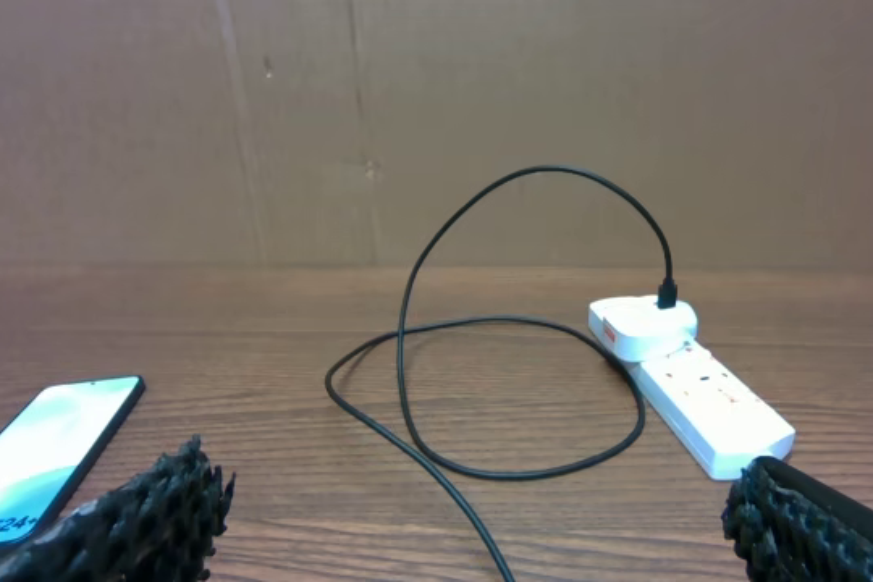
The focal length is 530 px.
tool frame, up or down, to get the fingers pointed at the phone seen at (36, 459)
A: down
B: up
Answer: A
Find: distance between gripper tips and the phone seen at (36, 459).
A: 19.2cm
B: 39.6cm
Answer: B
